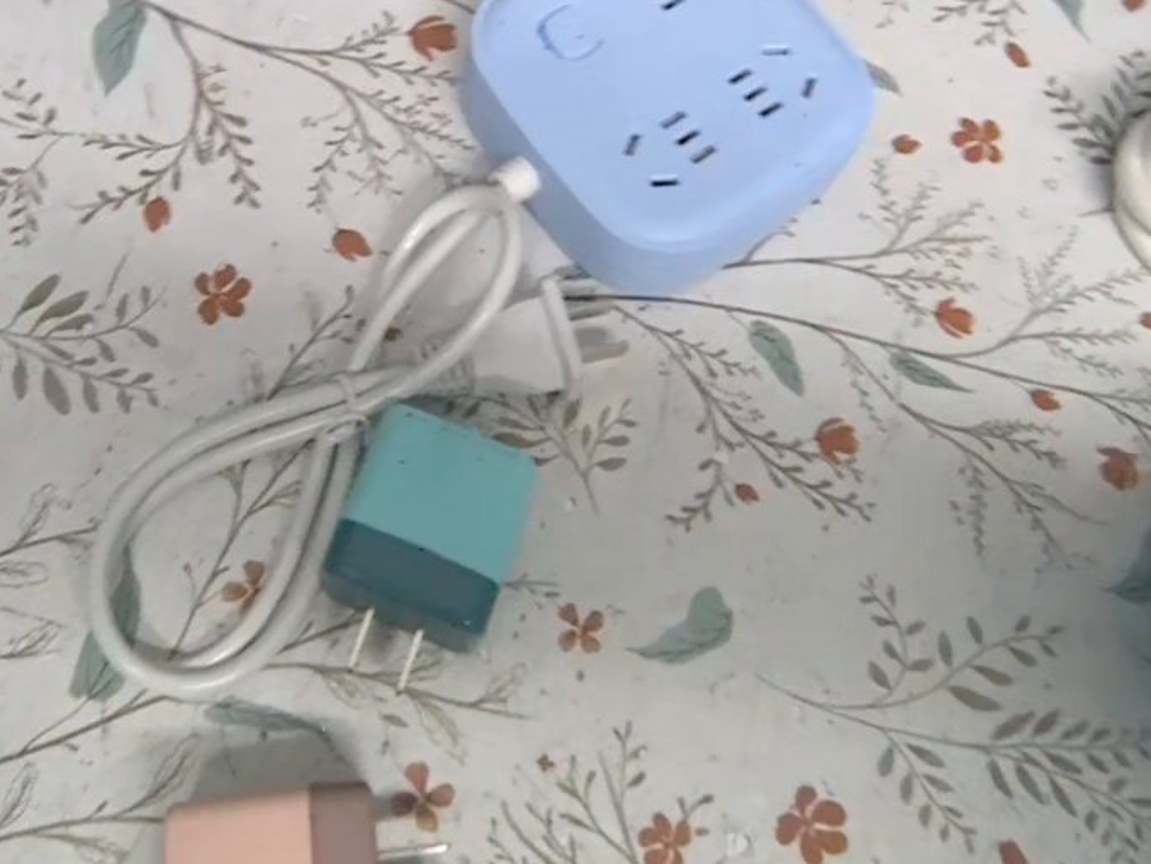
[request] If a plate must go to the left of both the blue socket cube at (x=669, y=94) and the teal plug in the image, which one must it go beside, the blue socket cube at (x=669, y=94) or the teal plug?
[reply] The teal plug
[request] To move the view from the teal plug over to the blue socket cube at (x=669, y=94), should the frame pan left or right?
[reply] Right
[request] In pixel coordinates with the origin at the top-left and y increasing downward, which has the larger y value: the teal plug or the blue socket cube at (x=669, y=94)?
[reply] The teal plug
